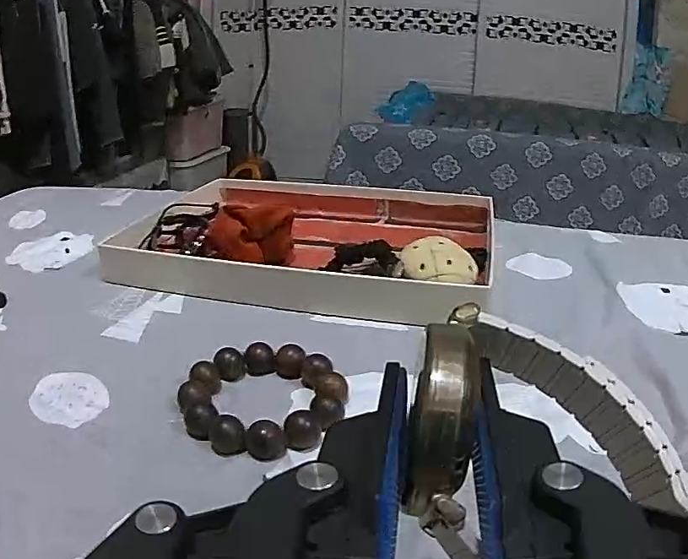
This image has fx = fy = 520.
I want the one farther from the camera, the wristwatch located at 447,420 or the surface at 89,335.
The surface at 89,335.
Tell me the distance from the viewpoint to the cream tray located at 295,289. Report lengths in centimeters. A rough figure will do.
38 cm.
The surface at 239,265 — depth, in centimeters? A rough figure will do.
39 cm.
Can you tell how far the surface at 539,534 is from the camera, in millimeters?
63 mm.
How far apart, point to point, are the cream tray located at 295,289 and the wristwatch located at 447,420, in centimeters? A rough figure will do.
29 cm.
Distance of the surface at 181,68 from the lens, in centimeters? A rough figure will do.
241 cm.
